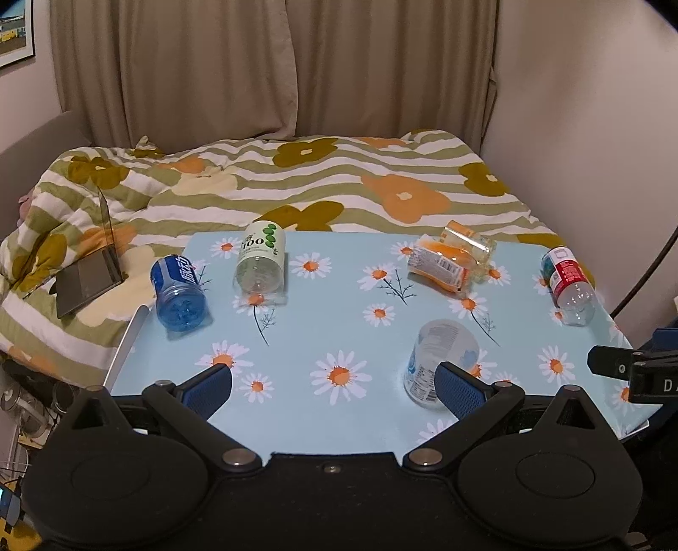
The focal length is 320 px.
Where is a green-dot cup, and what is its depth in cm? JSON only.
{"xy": [261, 263], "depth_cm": 38.6}
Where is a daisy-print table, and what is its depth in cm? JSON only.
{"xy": [322, 322], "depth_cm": 38.3}
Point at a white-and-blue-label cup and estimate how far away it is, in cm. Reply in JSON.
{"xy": [442, 340], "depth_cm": 28.0}
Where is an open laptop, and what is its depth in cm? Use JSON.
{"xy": [91, 271], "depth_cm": 70.1}
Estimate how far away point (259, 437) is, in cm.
27.9
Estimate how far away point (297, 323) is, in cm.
38.2
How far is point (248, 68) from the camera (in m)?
1.060
